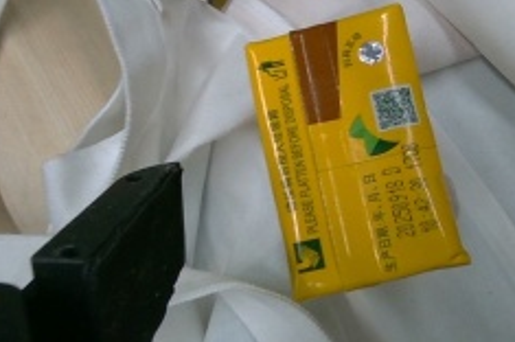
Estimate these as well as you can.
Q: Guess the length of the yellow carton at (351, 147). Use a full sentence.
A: A ruler laid along the yellow carton at (351, 147) would read about 6.2 cm.
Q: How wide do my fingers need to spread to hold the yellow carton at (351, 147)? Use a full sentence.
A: The real width of the yellow carton at (351, 147) is roughly 3.8 cm.
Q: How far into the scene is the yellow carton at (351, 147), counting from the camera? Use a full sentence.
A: Measured from the camera, the yellow carton at (351, 147) is 11.0 cm away.
